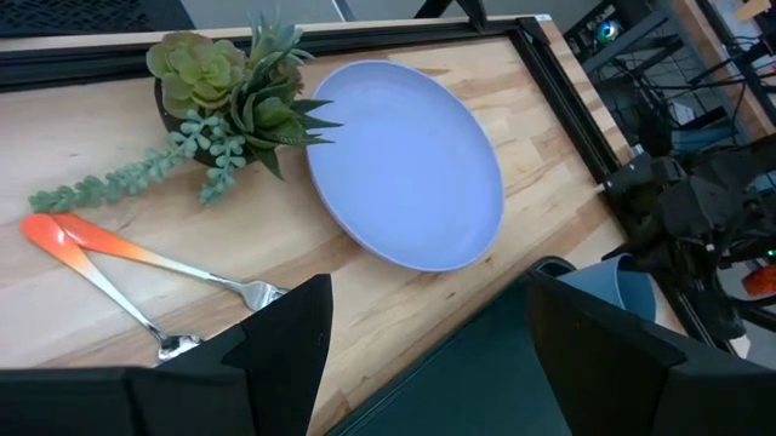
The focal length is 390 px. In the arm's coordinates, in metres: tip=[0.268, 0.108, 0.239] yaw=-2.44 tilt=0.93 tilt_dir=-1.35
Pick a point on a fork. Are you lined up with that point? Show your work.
Fork: pixel (249, 288)
Spot straight below the gripper: (235, 364)
Error right in the image ~ 0.001 m
Error up in the image ~ 0.059 m
Image right, in the arm's axes = (cos(yaw), sin(yaw)) = (cos(-2.44), sin(-2.44)) = (-0.764, -0.645)
Image up, in the arm's axes = (-sin(yaw), cos(yaw)) = (0.645, -0.764)
Move = error right * image right + error up * image up = 0.001 * (-0.764, -0.645) + 0.059 * (0.645, -0.764) = (0.037, -0.046) m
Target = tip + move = (0.268, 0.108) + (0.037, -0.046) = (0.305, 0.062) m
Length of the move = sqrt(0.037**2 + (-0.046)**2) = 0.059 m
Lined up (within 0.02 m)? 0.059 >= 0.02, so no
